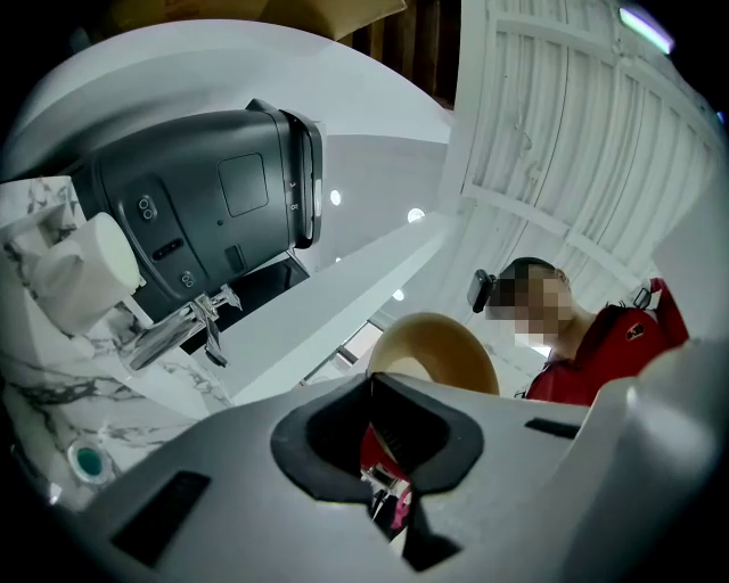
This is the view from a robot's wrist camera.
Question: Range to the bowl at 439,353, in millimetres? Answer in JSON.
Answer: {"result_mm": 145}

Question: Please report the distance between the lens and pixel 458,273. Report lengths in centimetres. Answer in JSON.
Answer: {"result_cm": 199.1}

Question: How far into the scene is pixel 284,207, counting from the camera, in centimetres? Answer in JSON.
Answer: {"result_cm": 50.8}

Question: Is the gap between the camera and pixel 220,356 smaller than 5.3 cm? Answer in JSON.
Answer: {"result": false}

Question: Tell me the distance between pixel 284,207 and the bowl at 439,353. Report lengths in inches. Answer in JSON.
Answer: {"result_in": 23.6}

